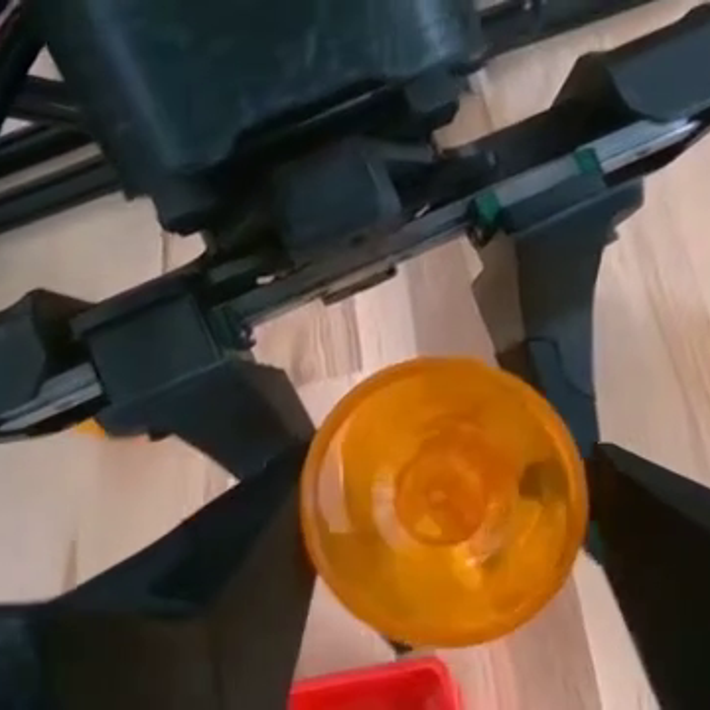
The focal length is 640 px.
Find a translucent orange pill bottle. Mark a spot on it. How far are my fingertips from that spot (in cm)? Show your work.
Where the fingertips would meet: pixel (464, 465), depth ≈ 10.9 cm
Translucent orange pill bottle: pixel (442, 482), depth ≈ 10.4 cm
Forward = object depth - fingertip depth = 10.4 - 10.9 = -0.5 cm
Right of the fingertips ≈ -0.4 cm
Down from the fingertips ≈ 0.2 cm
Straight-line distance = sqrt(forward^2 + right^2 + down^2) = sqrt((-0.5)^2 + (-0.4)^2 + 0.2^2) = 0.7 cm
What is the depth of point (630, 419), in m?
0.301
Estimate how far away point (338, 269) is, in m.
0.140
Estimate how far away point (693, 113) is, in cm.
12.0
